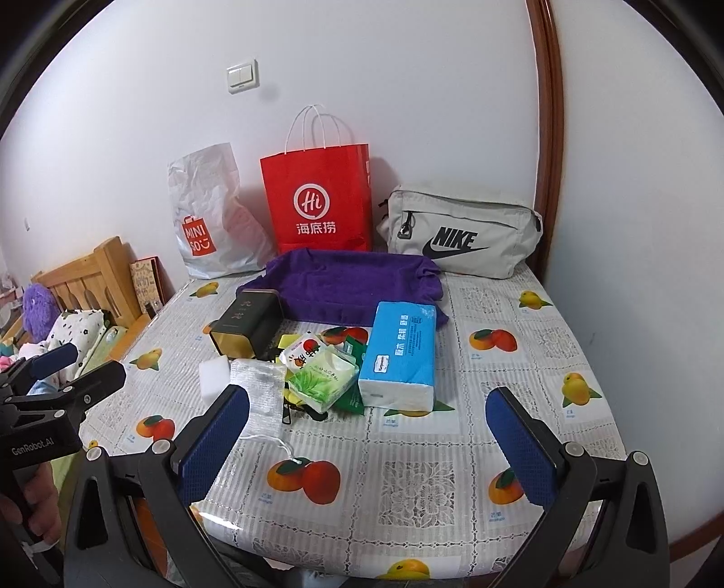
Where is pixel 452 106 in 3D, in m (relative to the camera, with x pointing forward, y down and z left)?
(0.541, -0.504, -0.211)

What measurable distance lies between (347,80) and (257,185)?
37.5cm

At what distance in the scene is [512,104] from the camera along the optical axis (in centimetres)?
51.0

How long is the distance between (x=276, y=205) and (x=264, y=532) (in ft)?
2.061

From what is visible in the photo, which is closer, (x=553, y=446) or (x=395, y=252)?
(x=553, y=446)

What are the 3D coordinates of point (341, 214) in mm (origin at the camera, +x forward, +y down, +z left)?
(595, -207, 58)

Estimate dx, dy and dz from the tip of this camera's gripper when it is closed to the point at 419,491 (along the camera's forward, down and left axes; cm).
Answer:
(11.3, 15.6, -5.3)

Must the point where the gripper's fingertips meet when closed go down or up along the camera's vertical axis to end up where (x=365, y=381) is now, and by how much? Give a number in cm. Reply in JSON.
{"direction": "down", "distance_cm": 4.8}

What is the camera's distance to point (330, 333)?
1.522 feet

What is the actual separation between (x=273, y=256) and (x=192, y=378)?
401mm

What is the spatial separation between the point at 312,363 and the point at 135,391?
35.1 centimetres

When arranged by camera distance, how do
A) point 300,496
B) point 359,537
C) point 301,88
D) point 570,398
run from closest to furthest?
point 359,537, point 300,496, point 570,398, point 301,88

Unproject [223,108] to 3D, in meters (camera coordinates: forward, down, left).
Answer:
(0.542, -0.548, 0.397)

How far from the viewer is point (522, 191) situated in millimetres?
649

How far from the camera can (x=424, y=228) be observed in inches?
22.75

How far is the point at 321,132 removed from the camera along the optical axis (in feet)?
1.966

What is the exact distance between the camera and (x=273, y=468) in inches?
10.63

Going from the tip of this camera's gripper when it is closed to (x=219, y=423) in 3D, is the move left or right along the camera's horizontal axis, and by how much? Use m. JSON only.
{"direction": "left", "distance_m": 0.052}

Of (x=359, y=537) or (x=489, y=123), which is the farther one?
(x=489, y=123)

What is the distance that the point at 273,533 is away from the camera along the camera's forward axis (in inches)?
8.03

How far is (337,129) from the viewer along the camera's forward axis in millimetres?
594

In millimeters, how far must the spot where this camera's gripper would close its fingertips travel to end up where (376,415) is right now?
222

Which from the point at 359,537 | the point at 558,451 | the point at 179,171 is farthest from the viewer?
the point at 179,171

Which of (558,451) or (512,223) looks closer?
(558,451)

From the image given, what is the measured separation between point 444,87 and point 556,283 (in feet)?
1.985

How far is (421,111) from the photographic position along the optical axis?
0.556 m

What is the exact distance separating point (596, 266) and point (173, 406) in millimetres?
872
